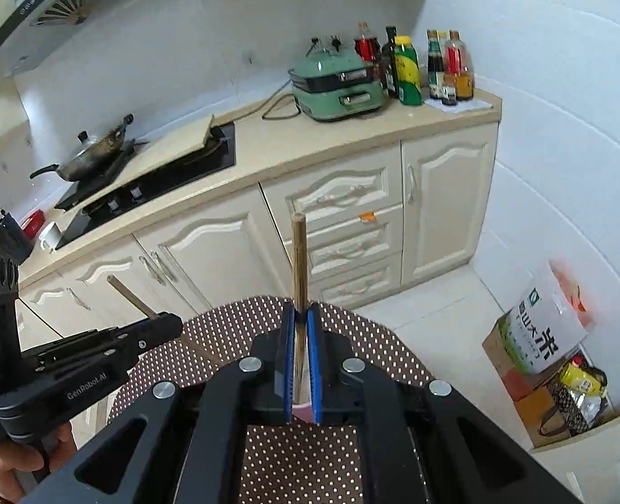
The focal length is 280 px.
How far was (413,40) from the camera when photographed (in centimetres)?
89.0

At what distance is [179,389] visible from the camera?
6.5 centimetres

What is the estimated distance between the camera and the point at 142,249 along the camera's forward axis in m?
0.721

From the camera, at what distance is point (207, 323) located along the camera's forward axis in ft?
1.535

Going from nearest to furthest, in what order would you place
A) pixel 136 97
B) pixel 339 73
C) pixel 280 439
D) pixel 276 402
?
pixel 276 402, pixel 280 439, pixel 339 73, pixel 136 97

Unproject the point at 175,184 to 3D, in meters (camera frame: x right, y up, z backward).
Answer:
(-0.386, 0.193, -0.716)

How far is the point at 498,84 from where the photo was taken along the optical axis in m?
0.611

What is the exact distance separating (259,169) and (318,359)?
24.71 inches

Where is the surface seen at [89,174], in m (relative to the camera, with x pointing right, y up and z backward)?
(-0.770, 0.265, -0.717)

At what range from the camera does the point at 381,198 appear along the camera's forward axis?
0.806m

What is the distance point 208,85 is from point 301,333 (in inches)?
45.33

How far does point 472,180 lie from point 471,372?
730 mm

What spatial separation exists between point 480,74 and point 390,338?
90.3 cm

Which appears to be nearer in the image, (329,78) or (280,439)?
(280,439)

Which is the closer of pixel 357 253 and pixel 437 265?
pixel 357 253

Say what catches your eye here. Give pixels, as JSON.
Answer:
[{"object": "pink cup", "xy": [302, 410]}]

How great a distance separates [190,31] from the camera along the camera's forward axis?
0.750 m

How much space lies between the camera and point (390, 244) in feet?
3.144
